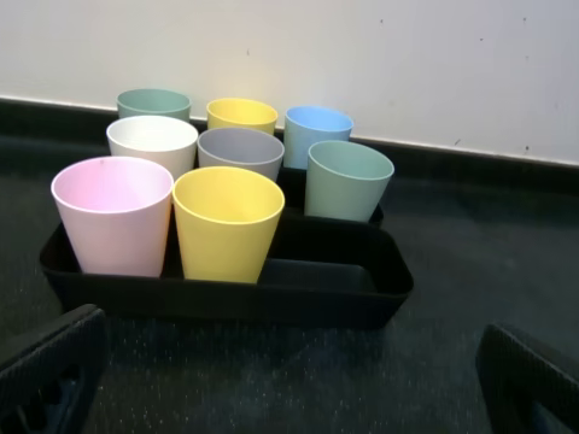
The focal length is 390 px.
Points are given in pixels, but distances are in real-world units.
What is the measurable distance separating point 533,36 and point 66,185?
50.0 centimetres

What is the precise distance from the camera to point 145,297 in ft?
0.846

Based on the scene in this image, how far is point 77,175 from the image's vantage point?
0.839 feet

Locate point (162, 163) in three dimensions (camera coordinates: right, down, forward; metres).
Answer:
(-0.103, -0.043, 0.311)

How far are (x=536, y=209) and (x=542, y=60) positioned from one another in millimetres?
185

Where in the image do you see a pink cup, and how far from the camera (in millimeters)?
(112, 217), 224 millimeters

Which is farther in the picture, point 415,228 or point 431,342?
point 415,228

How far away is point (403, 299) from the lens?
0.275 meters

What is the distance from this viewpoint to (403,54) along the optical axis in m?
0.445

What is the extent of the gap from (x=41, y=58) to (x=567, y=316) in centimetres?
58.7

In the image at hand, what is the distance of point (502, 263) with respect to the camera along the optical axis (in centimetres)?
40.3

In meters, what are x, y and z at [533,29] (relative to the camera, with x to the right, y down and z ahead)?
(0.272, -0.210, 0.446)

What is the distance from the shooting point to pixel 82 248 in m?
0.242

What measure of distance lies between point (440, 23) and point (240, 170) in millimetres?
304

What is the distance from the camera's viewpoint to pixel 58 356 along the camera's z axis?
0.081m

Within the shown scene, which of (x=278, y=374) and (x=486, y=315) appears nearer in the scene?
(x=278, y=374)

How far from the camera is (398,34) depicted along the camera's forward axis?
433 mm

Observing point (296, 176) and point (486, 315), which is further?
point (296, 176)
